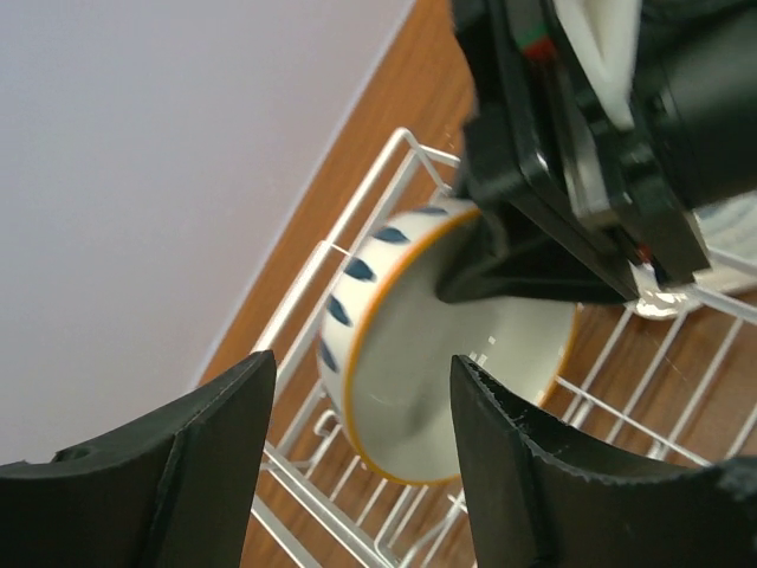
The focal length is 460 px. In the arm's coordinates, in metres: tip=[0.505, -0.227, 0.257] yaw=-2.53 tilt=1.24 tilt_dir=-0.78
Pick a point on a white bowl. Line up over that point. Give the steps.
White bowl: at (390, 340)
Going straight down, the gripper lands at: (360, 363)
Offset right in the picture: about -0.007 m (as if seen from straight overhead; perspective puts the point's pixel right of the landing spot)
Offset up in the picture: about 0.017 m
Picture right, in the arm's axes = (cos(yaw), sin(yaw)) = (cos(-2.53), sin(-2.53)) = (-0.819, -0.574)
Picture up, in the arm's axes = (-sin(yaw), cos(yaw)) = (0.574, -0.819)
Move = offset right * picture right + offset up * picture up = -0.007 * (-0.819, -0.574) + 0.017 * (0.574, -0.819) = (0.015, -0.010) m
Goal = tip + move = (0.505, -0.227) + (0.015, -0.010) = (0.520, -0.237) m
Length of the move = sqrt(0.015^2 + (-0.010)^2) = 0.018 m
Lined up already (within 0.02 m)? 0.018 < 0.02, so yes
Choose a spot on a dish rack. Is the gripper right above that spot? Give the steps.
Dish rack: at (610, 407)
Going straight down, the gripper lands at: (360, 363)
Offset right in the picture: about 0.066 m
Offset up in the picture: about 0.004 m
Picture right, in the arm's axes = (cos(yaw), sin(yaw)) = (cos(-2.53), sin(-2.53)) = (-0.819, -0.574)
Picture up, in the arm's axes = (-sin(yaw), cos(yaw)) = (0.574, -0.819)
Move = offset right * picture right + offset up * picture up = 0.066 * (-0.819, -0.574) + 0.004 * (0.574, -0.819) = (-0.052, -0.041) m
Goal = tip + move = (0.505, -0.227) + (-0.052, -0.041) = (0.453, -0.268) m
Length of the move = sqrt((-0.052)^2 + (-0.041)^2) = 0.066 m
Lined up (within 0.02 m)? 0.066 >= 0.02, so no
